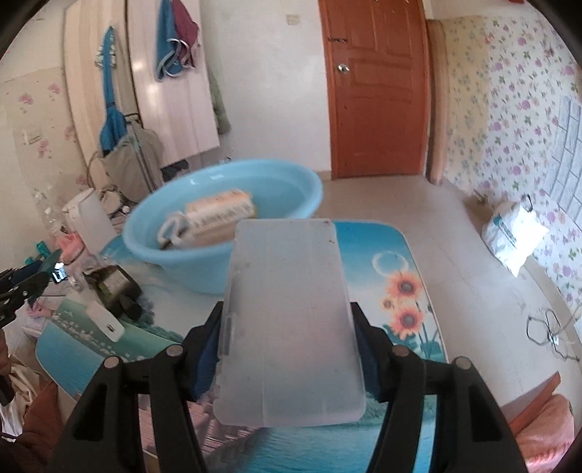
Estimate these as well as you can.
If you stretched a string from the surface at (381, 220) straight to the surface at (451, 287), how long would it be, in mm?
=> around 542 mm
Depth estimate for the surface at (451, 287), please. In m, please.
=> around 0.765 m
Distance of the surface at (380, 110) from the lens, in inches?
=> around 51.5 in
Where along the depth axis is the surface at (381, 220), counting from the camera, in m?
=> around 1.184 m
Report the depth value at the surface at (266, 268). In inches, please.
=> around 5.0 in
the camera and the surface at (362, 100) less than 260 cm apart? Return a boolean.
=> true
